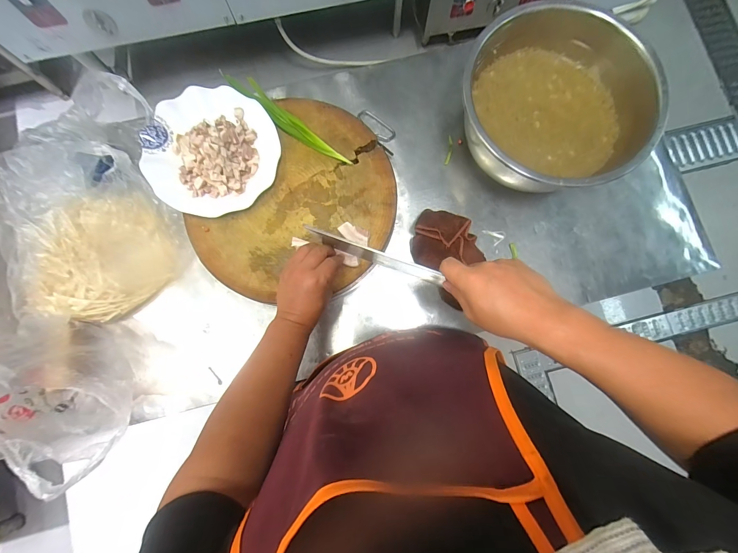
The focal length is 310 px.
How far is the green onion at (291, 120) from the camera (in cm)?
54.1
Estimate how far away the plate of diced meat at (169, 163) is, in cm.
52.3
